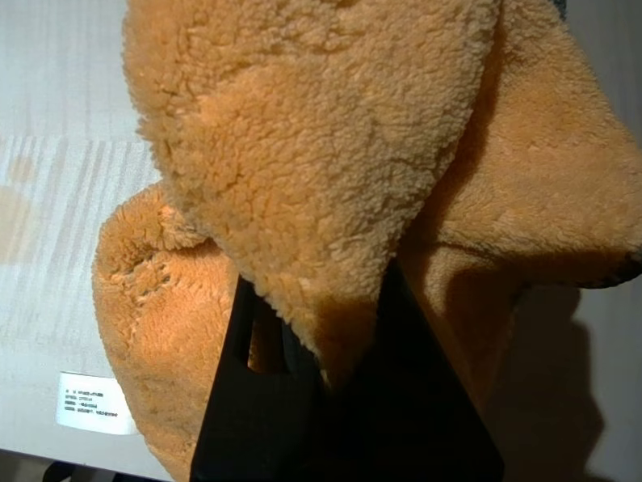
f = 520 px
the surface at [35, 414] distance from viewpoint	31.1 centimetres.
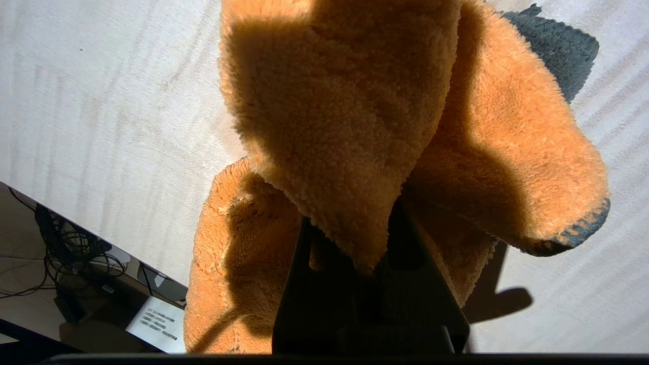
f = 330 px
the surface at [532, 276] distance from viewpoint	13.7 centimetres.
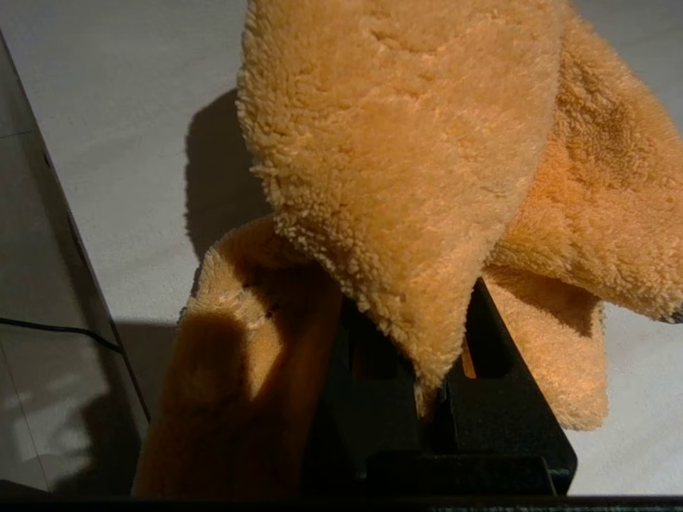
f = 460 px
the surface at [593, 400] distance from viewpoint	12.0 centimetres.
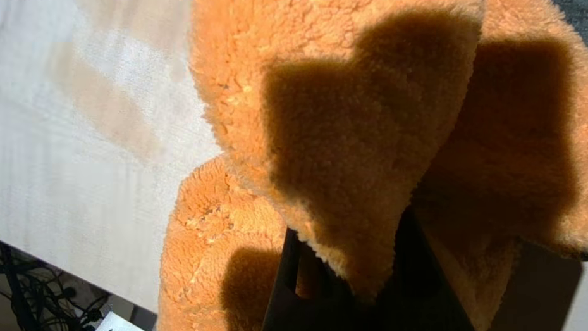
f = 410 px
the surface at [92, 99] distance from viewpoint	17.2 centimetres.
